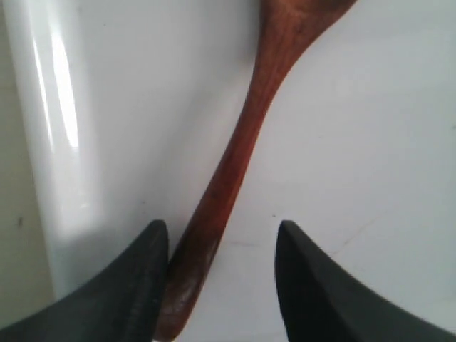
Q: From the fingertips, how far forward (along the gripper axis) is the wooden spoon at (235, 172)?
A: around 0.7 cm
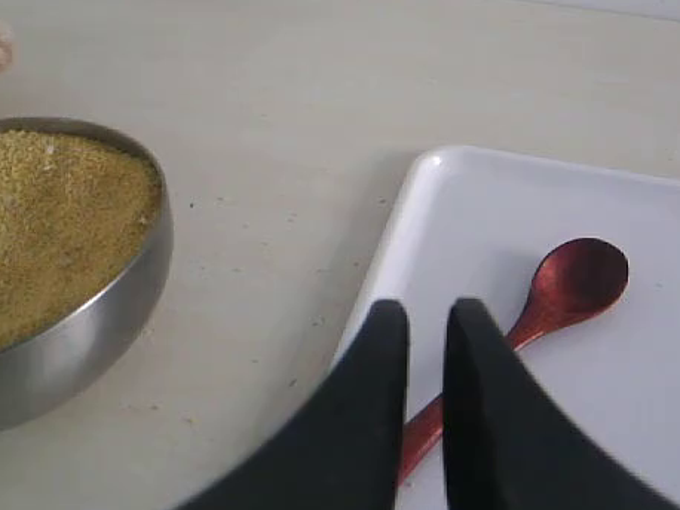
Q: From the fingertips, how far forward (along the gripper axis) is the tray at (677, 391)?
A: around 16.8 cm
